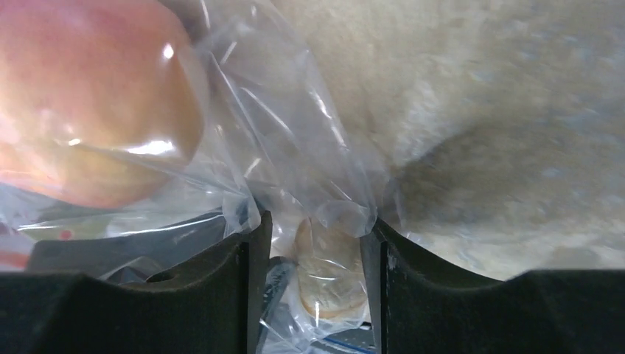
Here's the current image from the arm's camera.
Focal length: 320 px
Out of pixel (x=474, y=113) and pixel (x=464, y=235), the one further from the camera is pixel (x=464, y=235).
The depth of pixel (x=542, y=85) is 73 millimetres.
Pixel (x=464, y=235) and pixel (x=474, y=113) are 59 millimetres apart.
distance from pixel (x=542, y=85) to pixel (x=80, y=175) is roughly 139 millimetres
